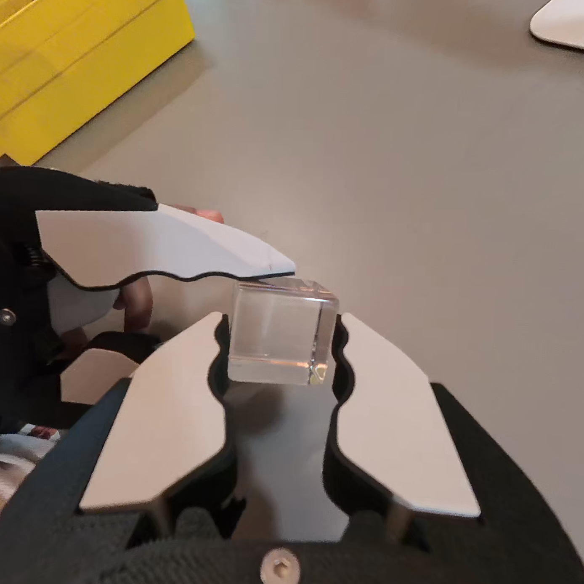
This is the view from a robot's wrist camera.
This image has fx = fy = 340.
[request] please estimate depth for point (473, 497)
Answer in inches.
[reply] about 2.4 in
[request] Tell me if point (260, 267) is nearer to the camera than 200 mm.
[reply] yes
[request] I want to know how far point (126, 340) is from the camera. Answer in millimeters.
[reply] about 139 mm
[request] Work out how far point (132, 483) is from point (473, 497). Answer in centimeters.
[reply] about 6.6 cm
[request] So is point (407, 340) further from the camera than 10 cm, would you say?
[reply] yes
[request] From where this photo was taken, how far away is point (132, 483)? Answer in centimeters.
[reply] about 6.0 cm
